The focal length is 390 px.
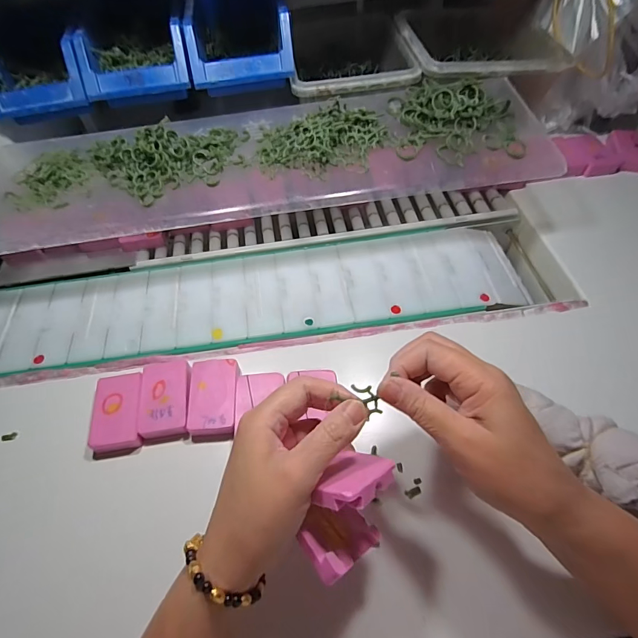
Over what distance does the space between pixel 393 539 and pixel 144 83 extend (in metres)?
0.538

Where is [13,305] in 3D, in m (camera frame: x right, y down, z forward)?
(-0.362, -0.018, 0.433)

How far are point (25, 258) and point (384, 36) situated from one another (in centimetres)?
61.4

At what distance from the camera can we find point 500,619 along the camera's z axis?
0.285 meters

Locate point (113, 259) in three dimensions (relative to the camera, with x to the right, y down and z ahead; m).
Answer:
(-0.265, -0.078, 0.477)

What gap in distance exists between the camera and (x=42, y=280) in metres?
0.464

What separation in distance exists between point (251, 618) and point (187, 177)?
1.281ft

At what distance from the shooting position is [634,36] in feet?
1.653

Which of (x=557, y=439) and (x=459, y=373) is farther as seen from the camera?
(x=557, y=439)

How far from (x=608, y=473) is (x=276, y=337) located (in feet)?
0.945

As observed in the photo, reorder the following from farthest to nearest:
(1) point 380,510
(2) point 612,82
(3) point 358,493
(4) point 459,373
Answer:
(2) point 612,82 → (1) point 380,510 → (4) point 459,373 → (3) point 358,493

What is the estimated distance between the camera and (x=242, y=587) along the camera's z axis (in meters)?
0.219

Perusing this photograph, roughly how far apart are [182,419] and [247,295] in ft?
0.495

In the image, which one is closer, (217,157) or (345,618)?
(345,618)

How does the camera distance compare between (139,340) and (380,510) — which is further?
(139,340)

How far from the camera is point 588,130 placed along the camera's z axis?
598mm

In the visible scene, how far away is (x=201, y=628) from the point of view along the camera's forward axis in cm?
20.8

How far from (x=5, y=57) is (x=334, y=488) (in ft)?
2.083

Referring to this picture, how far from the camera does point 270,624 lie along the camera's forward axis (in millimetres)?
288

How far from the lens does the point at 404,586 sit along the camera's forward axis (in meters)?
0.298

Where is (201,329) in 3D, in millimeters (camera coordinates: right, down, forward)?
(-128, 10, 408)

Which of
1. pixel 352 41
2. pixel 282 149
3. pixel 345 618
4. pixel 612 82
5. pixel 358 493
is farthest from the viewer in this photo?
pixel 352 41

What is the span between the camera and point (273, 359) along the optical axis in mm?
399
